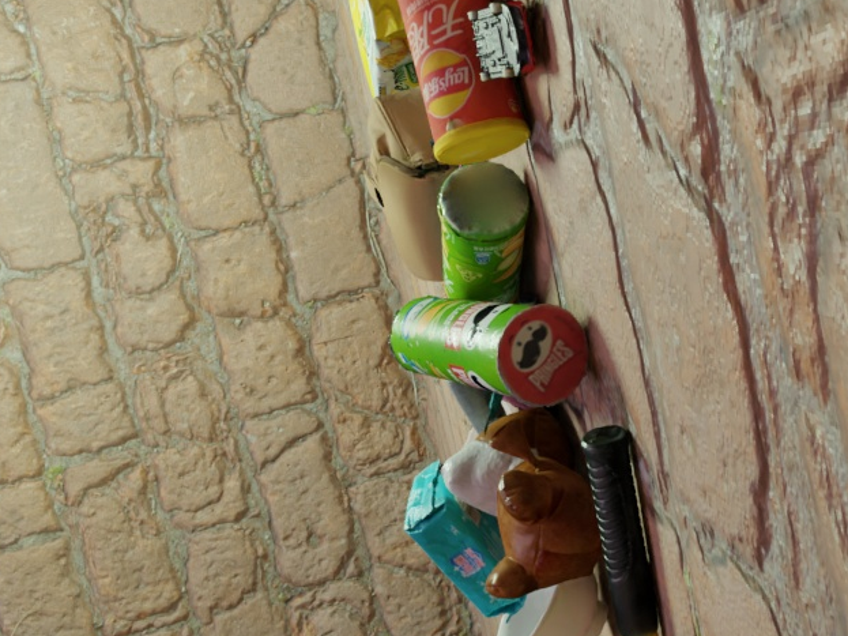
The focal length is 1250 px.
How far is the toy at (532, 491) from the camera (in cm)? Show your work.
Opposite edges: (493, 421), (555, 586)
True size across the view: about 14.5 cm
Size in the image = sqrt((555 - 493)^2 + (586 - 421)^2) = 176 px
Depth = focal length * true size / size in the image = 1250 * 14.5 / 176 = 103.0 cm
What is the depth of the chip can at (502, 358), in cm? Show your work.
Opposite edges: (390, 345), (588, 359)
True size across the view: about 15.4 cm
Size in the image = sqrt((588 - 390)^2 + (359 - 345)^2) = 198 px
Depth = focal length * true size / size in the image = 1250 * 15.4 / 198 = 97.2 cm
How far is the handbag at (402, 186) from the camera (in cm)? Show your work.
Opposite edges: (375, 100), (441, 282)
True size across the view: about 20.7 cm
Size in the image = sqrt((441 - 375)^2 + (282 - 100)^2) = 194 px
Depth = focal length * true size / size in the image = 1250 * 20.7 / 194 = 133.4 cm
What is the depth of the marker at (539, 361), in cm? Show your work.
Opposite edges: (544, 303), (536, 407)
True size across the view: about 8.9 cm
Size in the image = sqrt((544 - 536)^2 + (407 - 303)^2) = 104 px
Depth = focal length * true size / size in the image = 1250 * 8.9 / 104 = 107.0 cm
